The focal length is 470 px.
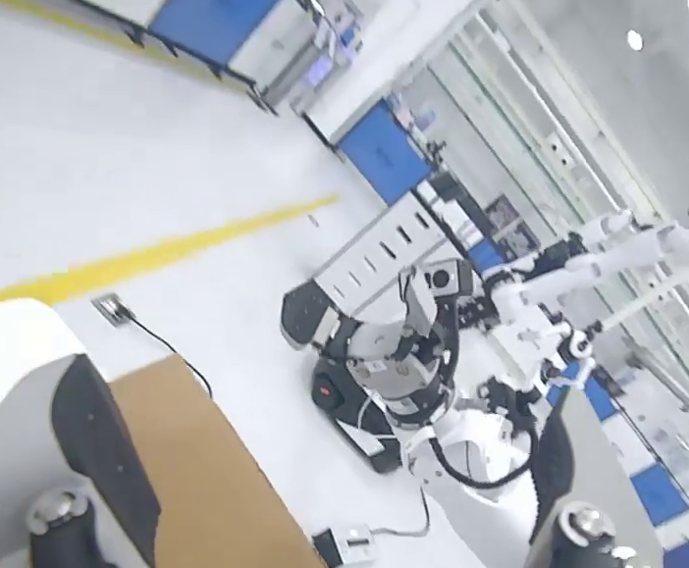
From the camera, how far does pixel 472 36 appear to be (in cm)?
792.8

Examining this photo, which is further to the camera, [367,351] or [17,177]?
[17,177]

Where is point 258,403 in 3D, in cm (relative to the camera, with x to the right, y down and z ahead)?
(-33.9, 47.3, 181.3)

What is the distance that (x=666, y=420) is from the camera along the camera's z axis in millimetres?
7292

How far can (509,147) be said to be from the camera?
26.970ft

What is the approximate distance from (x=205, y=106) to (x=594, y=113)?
6309 mm

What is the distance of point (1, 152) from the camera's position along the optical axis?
1588mm

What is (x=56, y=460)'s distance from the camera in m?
0.071

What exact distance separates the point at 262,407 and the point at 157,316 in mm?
533

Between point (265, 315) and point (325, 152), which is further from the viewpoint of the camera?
point (325, 152)

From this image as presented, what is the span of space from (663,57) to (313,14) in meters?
5.147

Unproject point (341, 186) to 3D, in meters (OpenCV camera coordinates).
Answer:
(-0.040, -1.154, 5.926)

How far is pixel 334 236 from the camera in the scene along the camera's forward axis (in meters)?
4.331

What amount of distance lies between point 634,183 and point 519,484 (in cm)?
861.5

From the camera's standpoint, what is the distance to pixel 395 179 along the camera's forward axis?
726.4 centimetres

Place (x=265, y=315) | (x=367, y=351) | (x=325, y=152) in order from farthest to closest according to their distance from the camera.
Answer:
(x=325, y=152), (x=265, y=315), (x=367, y=351)

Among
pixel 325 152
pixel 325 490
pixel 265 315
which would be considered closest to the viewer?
pixel 325 490

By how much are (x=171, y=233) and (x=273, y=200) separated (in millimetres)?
1537

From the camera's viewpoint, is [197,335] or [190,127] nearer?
[197,335]

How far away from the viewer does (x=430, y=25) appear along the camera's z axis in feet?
20.989

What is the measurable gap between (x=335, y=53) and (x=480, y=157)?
3244 mm

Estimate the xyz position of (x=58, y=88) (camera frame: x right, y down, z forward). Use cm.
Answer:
(-129.3, -88.2, 219.7)

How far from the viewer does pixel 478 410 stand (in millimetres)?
439
